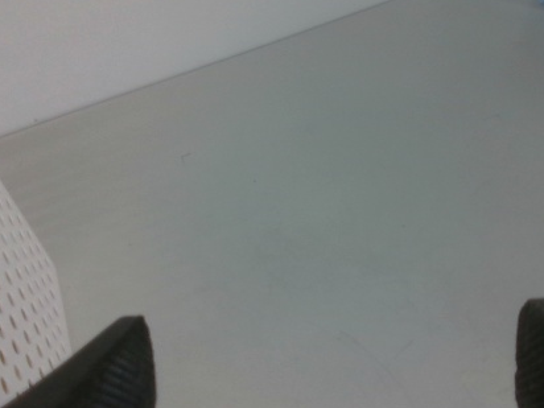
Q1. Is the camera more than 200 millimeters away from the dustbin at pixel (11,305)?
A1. Yes

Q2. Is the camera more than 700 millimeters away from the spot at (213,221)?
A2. No

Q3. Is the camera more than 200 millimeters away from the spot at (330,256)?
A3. Yes

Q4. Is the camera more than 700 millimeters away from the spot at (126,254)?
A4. No

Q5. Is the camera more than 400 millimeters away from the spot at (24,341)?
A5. No

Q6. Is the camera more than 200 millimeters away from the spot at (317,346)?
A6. Yes

